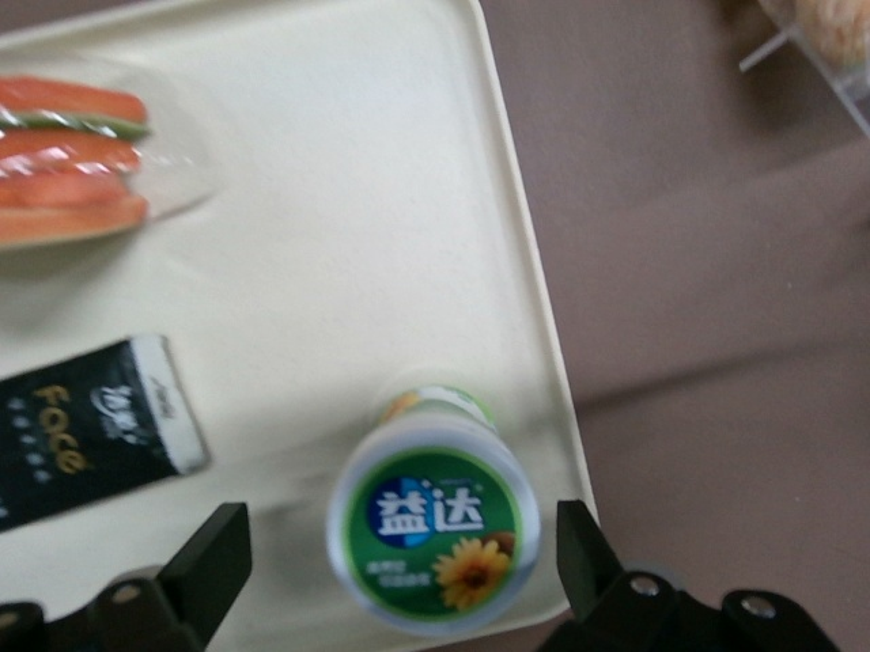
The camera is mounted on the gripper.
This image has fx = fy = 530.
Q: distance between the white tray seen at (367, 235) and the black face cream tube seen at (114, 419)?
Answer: 4.5 inches
